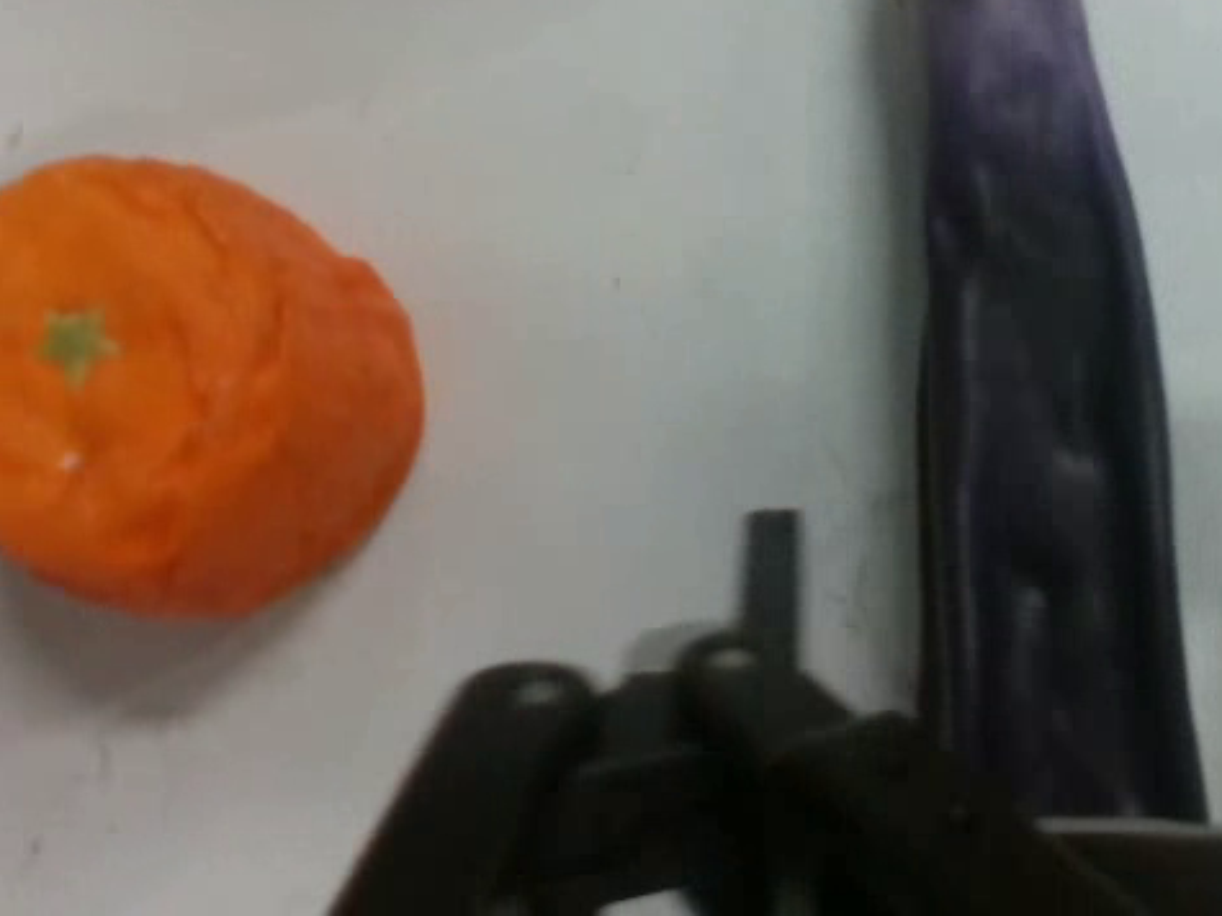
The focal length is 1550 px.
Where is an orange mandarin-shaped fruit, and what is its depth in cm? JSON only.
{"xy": [189, 389], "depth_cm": 19.0}
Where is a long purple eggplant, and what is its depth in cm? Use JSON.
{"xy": [1025, 322], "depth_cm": 21.2}
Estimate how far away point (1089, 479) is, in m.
0.208
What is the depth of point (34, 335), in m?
0.190
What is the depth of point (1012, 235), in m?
0.214
